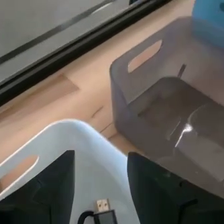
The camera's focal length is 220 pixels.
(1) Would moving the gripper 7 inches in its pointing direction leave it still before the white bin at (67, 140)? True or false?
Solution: False.
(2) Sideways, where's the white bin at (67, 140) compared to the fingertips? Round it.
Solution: Should be 2 centimeters left.
